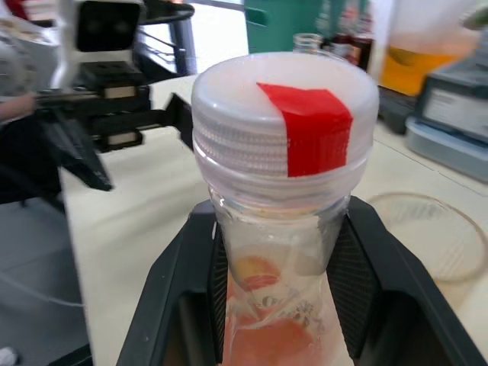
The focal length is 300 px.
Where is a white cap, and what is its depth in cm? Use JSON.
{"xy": [241, 140], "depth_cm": 5.5}
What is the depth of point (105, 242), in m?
0.282
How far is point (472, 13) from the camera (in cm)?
40.3
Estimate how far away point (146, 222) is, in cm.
30.2
